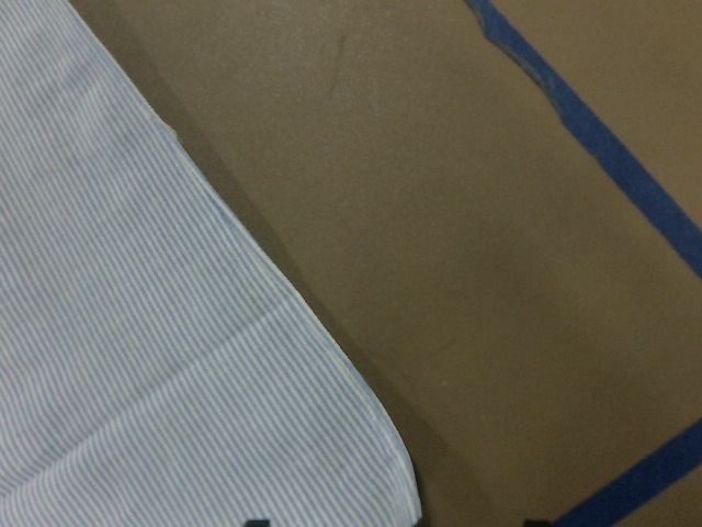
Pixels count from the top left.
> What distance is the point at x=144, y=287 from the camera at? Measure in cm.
The point at x=144, y=287 sits about 18.8 cm away.
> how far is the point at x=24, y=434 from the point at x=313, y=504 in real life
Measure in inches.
Straight line: 4.3 in.
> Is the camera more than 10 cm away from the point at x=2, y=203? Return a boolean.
True
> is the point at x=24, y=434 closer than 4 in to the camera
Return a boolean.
False
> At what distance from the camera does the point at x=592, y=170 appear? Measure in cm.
The camera is 16.7 cm from the point at x=592, y=170.
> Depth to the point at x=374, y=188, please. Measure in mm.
I'd say 179 mm.
